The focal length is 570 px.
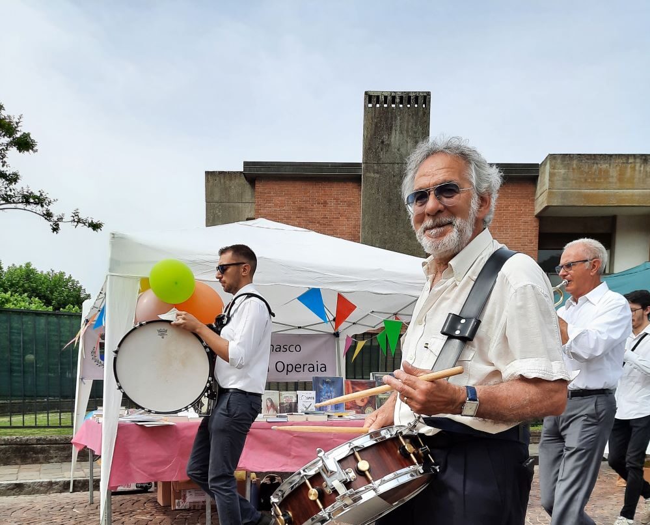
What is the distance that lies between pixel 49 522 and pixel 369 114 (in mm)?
11036

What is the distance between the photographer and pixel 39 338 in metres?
8.59

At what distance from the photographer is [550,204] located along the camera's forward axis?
1391 cm

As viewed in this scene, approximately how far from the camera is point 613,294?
3.92 meters

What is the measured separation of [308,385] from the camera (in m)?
10.2

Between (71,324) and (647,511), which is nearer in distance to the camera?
(647,511)

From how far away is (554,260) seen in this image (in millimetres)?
15633

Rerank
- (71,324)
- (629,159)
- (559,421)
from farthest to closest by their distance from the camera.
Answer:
(629,159) → (71,324) → (559,421)

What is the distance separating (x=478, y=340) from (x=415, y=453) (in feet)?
1.29

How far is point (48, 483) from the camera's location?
22.0ft

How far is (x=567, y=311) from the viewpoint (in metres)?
4.31

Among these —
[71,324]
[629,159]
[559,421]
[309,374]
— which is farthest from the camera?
[629,159]

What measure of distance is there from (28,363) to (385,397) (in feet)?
18.0

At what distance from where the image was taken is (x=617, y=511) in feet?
19.2

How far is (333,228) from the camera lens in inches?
584

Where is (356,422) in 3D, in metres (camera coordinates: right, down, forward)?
(0.31, 1.57, 5.61)

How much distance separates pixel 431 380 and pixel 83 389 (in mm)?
6317

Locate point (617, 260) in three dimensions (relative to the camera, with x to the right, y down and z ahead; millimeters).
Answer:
(7771, -60, 15188)

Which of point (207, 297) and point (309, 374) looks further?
point (309, 374)

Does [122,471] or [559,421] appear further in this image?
[122,471]

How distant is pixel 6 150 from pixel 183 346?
28.3 feet

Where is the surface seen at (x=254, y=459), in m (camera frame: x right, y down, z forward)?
(-0.63, 1.76, 5.11)

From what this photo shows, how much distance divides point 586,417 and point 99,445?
13.6ft
